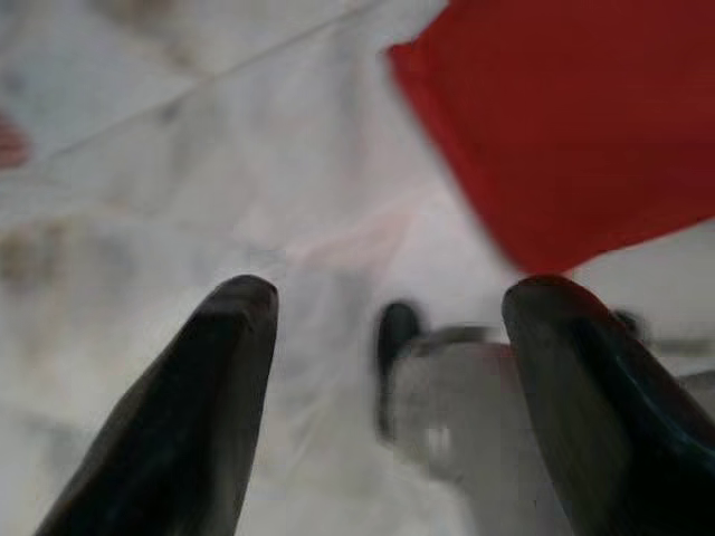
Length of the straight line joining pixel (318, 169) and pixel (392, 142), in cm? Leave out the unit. 10.9
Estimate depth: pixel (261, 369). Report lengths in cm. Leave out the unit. 8.8
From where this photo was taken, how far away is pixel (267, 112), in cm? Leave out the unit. 62.7
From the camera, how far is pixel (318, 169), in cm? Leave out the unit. 62.6
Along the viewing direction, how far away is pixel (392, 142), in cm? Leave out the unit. 62.3
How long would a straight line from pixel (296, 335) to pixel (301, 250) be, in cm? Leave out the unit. 11.8
